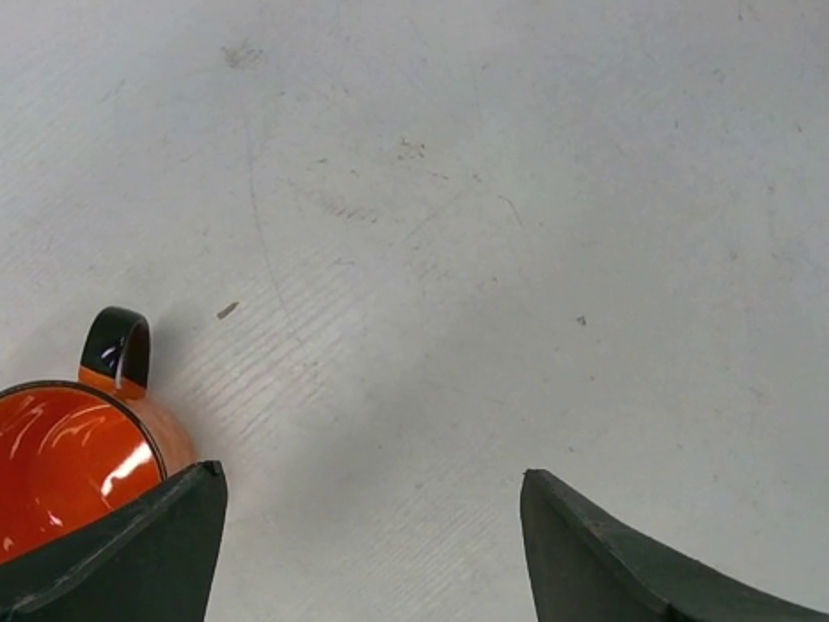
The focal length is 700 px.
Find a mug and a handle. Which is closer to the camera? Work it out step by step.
Mug: pixel (50, 455), depth: about 33.3 cm
Handle: pixel (118, 345), depth: about 27.7 cm
Comparison: 27.7 < 33.3
Closer: handle
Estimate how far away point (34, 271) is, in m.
0.34
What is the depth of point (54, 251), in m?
0.34
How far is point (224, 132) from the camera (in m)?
0.35
